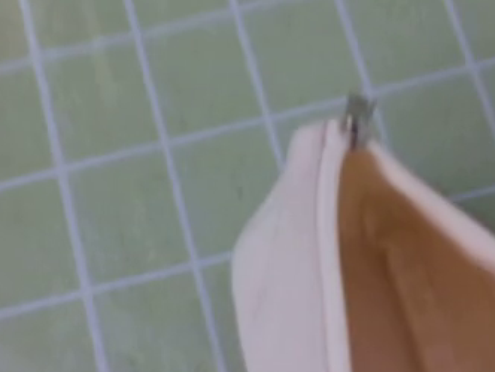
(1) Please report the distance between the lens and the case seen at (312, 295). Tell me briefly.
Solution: Roughly 8.2 in.
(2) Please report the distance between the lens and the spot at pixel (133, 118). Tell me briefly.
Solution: Roughly 14.0 in.
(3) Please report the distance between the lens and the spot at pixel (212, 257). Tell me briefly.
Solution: Roughly 13.2 in.
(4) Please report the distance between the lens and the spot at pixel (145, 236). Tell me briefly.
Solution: Roughly 13.3 in.
